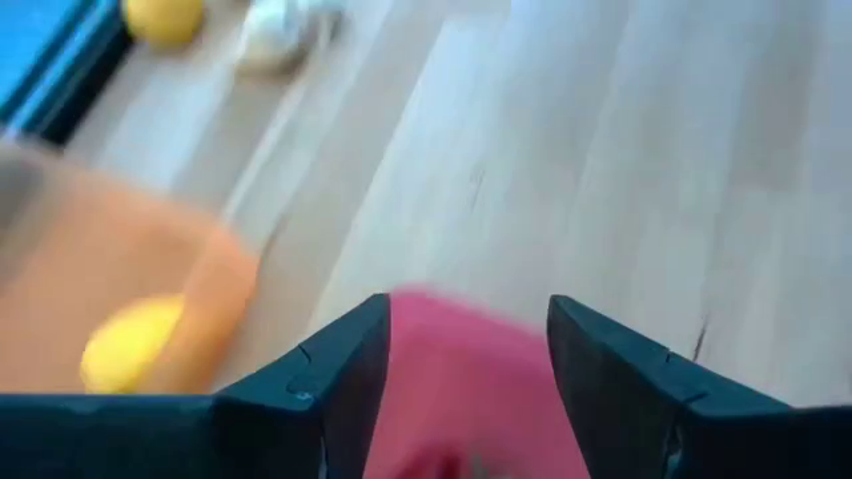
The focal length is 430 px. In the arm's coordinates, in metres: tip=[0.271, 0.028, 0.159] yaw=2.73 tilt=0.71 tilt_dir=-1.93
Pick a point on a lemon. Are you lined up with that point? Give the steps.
Lemon: at (164, 20)
Going straight down, the gripper lands at: (459, 371)
Offset right in the image ≈ -0.223 m
Offset up in the image ≈ 0.258 m
Image right, in the arm's axes = (cos(yaw), sin(yaw)) = (cos(2.73), sin(2.73)) = (-0.916, 0.400)
Image up, in the arm's axes = (-sin(yaw), cos(yaw)) = (-0.400, -0.916)
Move = offset right * image right + offset up * image up = -0.223 * (-0.916, 0.400) + 0.258 * (-0.400, -0.916) = (0.101, -0.326) m
Target = tip + move = (0.271, 0.028) + (0.101, -0.326) = (0.372, -0.298) m
Length of the move = sqrt(0.101^2 + (-0.326)^2) = 0.341 m
Lined up (within 0.02 m)? 0.341 >= 0.02, so no
